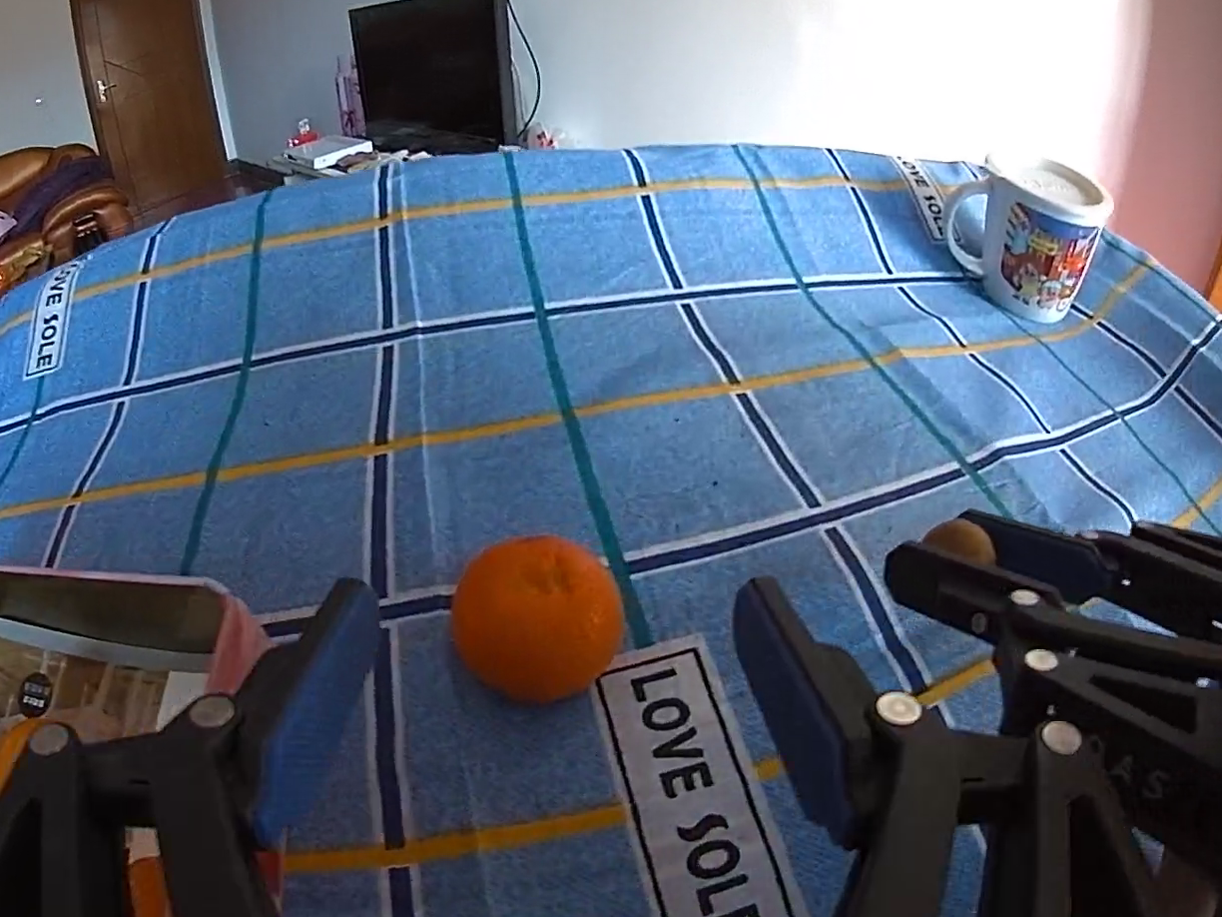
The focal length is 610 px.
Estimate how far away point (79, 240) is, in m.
2.196
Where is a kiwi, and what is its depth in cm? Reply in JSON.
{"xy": [961, 541], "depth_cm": 14.4}
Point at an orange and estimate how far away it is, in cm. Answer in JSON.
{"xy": [539, 616], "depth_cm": 14.7}
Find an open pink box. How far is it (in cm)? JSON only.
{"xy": [238, 636], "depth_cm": 12.9}
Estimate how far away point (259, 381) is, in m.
0.279
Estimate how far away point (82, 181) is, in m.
2.313
